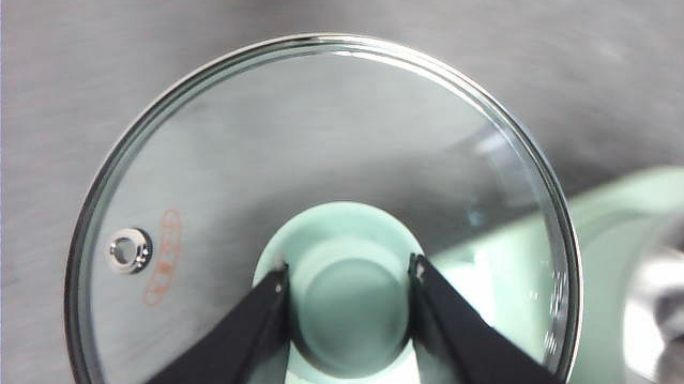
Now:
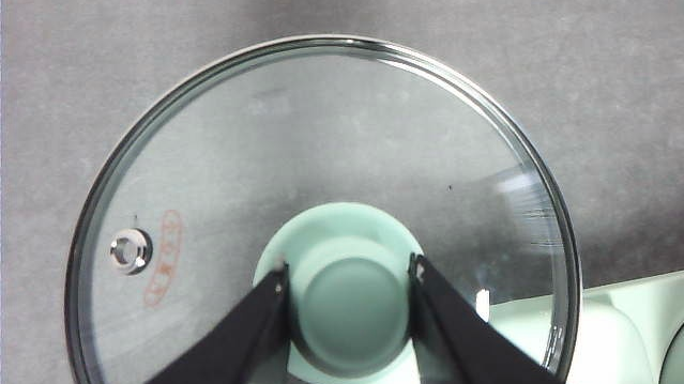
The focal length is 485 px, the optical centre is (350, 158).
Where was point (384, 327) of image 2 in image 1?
moved
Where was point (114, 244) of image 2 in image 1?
moved
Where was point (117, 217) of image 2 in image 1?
moved
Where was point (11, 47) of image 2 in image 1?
out of view
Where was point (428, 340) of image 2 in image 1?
on the gripper
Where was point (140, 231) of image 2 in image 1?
moved
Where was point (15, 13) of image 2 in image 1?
out of view
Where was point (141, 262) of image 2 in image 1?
moved
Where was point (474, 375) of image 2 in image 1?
on the gripper
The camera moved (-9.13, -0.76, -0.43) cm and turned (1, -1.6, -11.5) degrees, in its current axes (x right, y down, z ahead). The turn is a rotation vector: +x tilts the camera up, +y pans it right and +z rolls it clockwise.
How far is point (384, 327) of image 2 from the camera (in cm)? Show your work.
In image 1: it moved, so can't triangulate
Depth by eye ~ 10.1 cm
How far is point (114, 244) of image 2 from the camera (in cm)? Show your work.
In image 1: it moved, so can't triangulate
Depth by eye ~ 16.3 cm
